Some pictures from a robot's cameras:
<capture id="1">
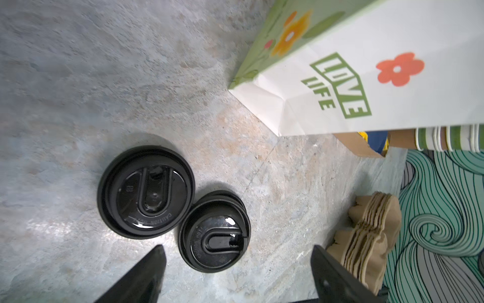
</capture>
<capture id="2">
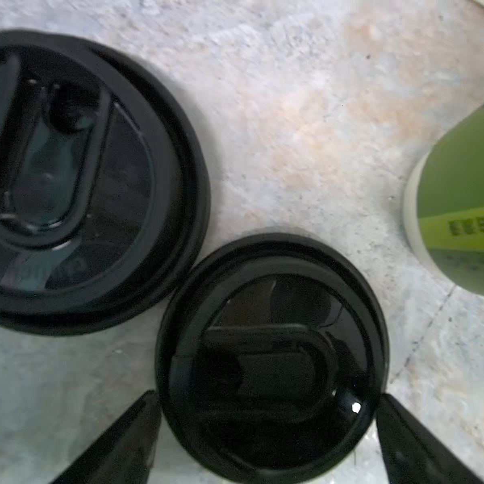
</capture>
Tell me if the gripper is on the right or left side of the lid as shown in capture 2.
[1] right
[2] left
[1]
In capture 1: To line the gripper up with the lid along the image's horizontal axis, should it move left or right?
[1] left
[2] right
[1]
